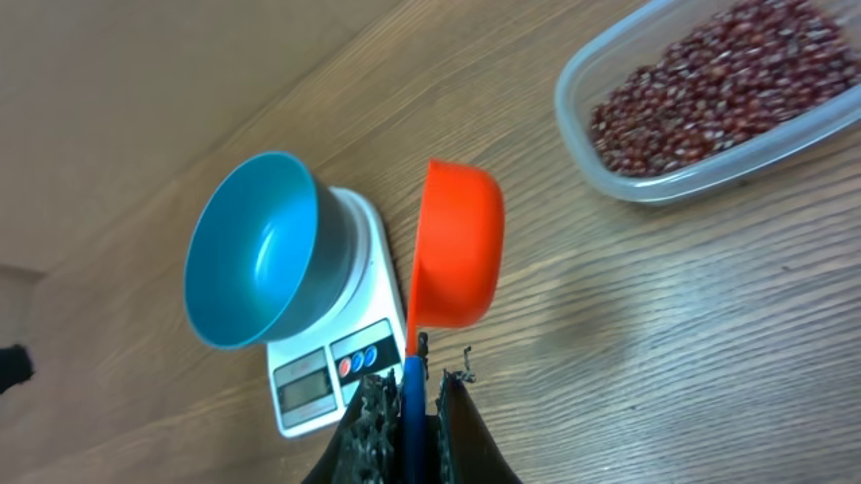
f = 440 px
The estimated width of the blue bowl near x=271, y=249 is 16.5 centimetres.
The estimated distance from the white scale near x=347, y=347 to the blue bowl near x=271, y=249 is 13.6 centimetres.
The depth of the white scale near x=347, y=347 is 37.4 centimetres.
